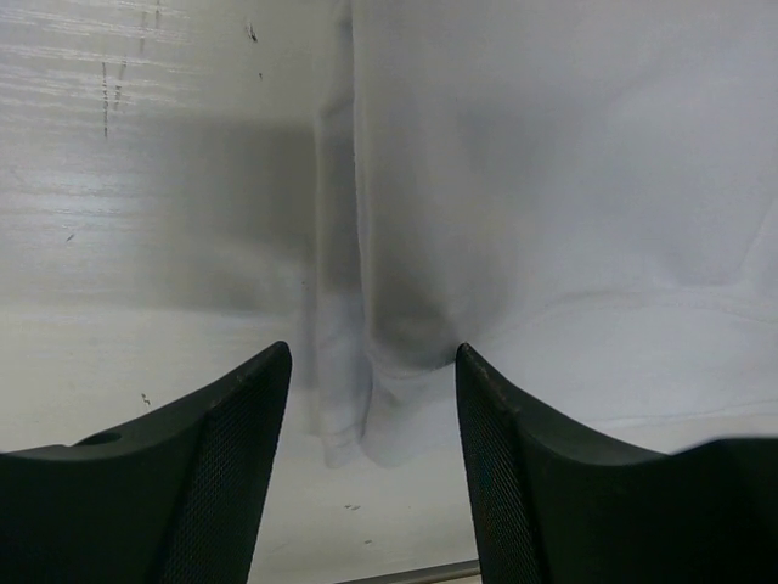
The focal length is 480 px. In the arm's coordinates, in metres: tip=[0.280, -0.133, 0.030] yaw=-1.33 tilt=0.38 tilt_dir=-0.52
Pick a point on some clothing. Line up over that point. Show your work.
Clothing: at (547, 195)
Going straight down, the gripper lands at: (356, 311)
Offset right in the picture ≈ 0.065 m
Offset up in the picture ≈ 0.038 m
Picture right, in the arm's axes = (cos(yaw), sin(yaw)) = (cos(-1.33), sin(-1.33)) = (0.238, -0.971)
Picture up, in the arm's axes = (-sin(yaw), cos(yaw)) = (0.971, 0.238)
Move = offset right × picture right + offset up × picture up = 0.065 × (0.238, -0.971) + 0.038 × (0.971, 0.238) = (0.052, -0.054) m
New position = tip + move = (0.280, -0.133) + (0.052, -0.054) = (0.332, -0.187) m
Length of the move = √(0.052² + (-0.054)²) = 0.075 m
Lined up before moving (within 0.02 m)? 0.075 ≥ 0.02, so no
